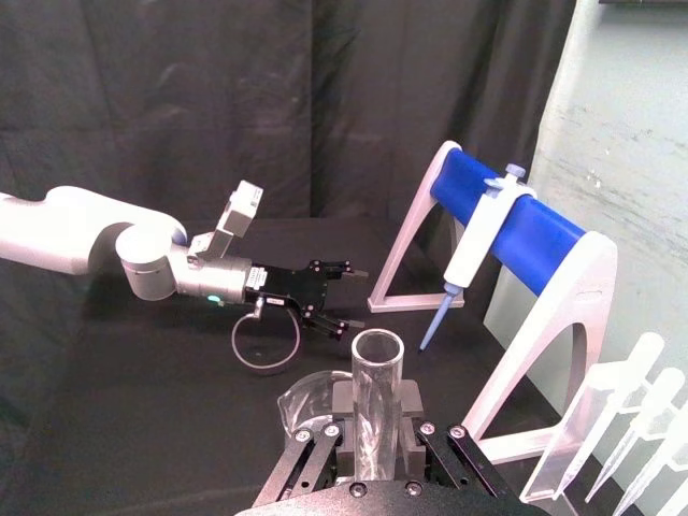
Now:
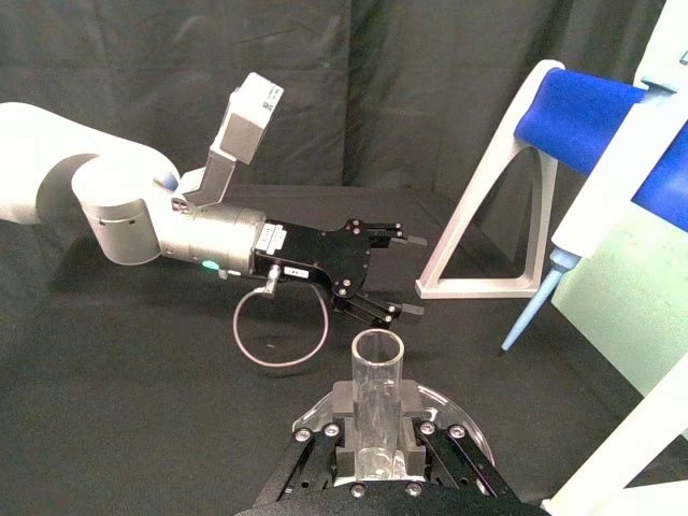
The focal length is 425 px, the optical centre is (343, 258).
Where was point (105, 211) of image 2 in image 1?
[140, 266]
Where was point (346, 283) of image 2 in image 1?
[310, 307]
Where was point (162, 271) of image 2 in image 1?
[173, 300]
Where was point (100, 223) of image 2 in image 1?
[135, 273]
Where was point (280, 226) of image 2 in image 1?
[262, 268]
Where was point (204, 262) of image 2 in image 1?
[209, 297]
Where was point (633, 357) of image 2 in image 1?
[551, 349]
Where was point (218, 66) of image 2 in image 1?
[204, 126]
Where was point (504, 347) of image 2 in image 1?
[421, 348]
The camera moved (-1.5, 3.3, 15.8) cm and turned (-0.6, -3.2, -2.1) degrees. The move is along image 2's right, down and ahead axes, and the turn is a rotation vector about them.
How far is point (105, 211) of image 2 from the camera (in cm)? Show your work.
In image 1: (140, 266)
Lens distortion: small
Corrected for the turn = (140, 266) rotated by (0.6, 3.2, 2.1) degrees = (168, 255)
Parallax in x = 168 - 105 = 63 px
Pixels from centre = 168 - 343 = -175 px
Depth = (focal length · move right - pixels from centre · move ahead) / parallax = (425 · (-1.5) - (-175) · 15.8) / 63 = (-637.5 - (-2765)) / 63 = 2127.5 / 63 = 33.8 cm
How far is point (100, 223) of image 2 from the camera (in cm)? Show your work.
In image 1: (135, 273)
Lens distortion: small
Corrected for the turn = (135, 273) rotated by (0.6, 3.2, 2.1) degrees = (163, 261)
Parallax in x = 163 - 100 = 63 px
Pixels from centre = 163 - 343 = -180 px
Depth = (focal length · move right - pixels from centre · move ahead) / parallax = (425 · (-1.5) - (-180) · 15.8) / 63 = (-637.5 - (-2844)) / 63 = 2206.5 / 63 = 35.0 cm
